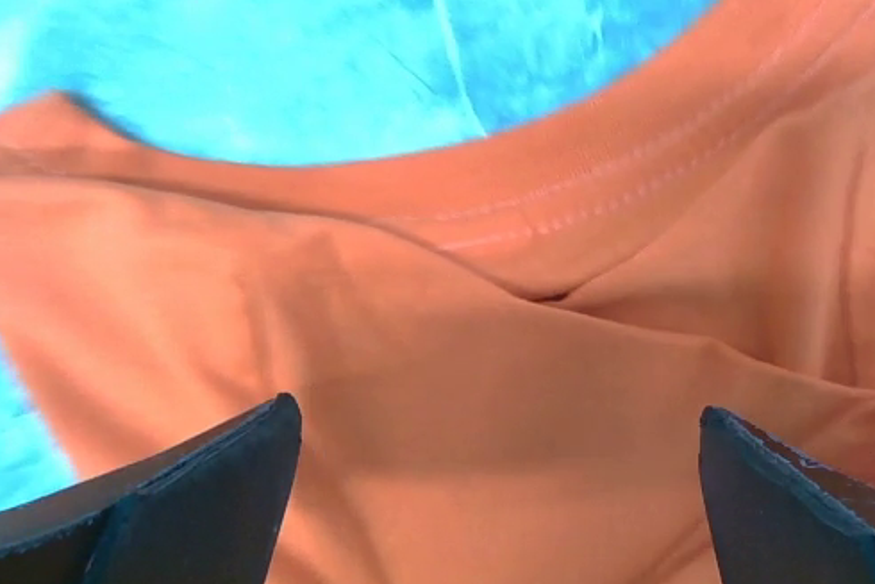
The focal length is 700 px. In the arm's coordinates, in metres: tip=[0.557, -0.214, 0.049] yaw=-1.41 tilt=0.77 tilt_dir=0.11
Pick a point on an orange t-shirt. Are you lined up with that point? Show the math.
Orange t-shirt: pixel (779, 229)
Spot straight below the gripper: (496, 400)
Offset right in the image ≈ 0.067 m
Offset up in the image ≈ 0.042 m
Image right, in the arm's axes = (cos(yaw), sin(yaw)) = (cos(-1.41), sin(-1.41)) = (0.160, -0.987)
Image up, in the arm's axes = (-sin(yaw), cos(yaw)) = (0.987, 0.160)
Move = offset right * image right + offset up * image up = 0.067 * (0.160, -0.987) + 0.042 * (0.987, 0.160) = (0.052, -0.059) m
Goal = tip + move = (0.557, -0.214) + (0.052, -0.059) = (0.609, -0.273) m
Length of the move = sqrt(0.052^2 + (-0.059)^2) = 0.079 m
Lined up (within 0.02 m)? 0.079 >= 0.02, so no
